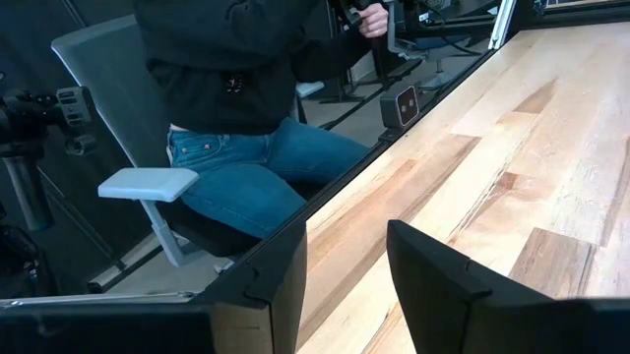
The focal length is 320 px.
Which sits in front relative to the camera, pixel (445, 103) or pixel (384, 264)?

Pixel (384, 264)

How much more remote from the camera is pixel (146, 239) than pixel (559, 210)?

Approximately 50 inches

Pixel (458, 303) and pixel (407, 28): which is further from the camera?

Pixel (407, 28)

